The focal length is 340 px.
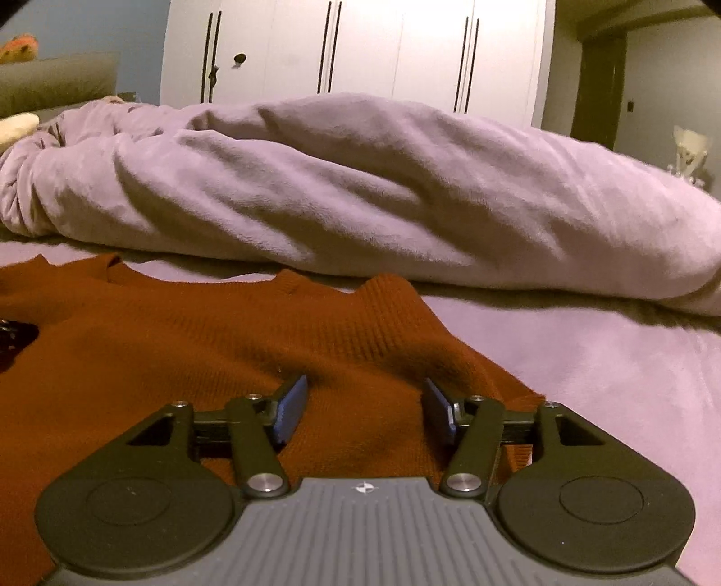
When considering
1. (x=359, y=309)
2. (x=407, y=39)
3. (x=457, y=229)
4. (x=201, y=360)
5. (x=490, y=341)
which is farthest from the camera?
(x=407, y=39)

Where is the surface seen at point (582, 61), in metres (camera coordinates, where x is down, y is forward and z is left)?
(-2.700, 2.392, -2.415)

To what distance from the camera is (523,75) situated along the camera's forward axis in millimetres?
1475

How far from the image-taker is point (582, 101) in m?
2.57

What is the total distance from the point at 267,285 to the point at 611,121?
3436 millimetres

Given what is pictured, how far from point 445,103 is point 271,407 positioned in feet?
6.62

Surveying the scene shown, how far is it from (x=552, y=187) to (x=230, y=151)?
0.28 m

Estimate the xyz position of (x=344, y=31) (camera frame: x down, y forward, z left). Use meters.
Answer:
(-1.574, 1.466, 0.123)

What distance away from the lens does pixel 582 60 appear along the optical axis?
239.9 cm

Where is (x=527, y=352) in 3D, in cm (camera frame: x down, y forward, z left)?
(3.2, 20.0, -10.6)

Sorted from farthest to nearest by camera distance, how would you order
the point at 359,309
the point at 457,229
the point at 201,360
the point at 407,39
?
the point at 407,39, the point at 457,229, the point at 359,309, the point at 201,360

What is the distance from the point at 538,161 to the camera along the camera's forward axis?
0.23 meters

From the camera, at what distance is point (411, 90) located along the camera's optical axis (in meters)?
1.64

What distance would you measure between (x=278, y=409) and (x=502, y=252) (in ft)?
0.67

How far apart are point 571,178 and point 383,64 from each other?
1.85 m

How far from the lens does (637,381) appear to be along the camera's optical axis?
177mm

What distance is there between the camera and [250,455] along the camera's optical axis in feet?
0.21

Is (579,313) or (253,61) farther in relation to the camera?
(253,61)

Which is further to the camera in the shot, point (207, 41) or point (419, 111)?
point (207, 41)

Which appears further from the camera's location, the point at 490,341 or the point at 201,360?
the point at 490,341

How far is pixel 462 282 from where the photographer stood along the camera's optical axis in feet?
0.83

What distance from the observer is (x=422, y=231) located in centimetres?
24.5

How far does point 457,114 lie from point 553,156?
89 mm
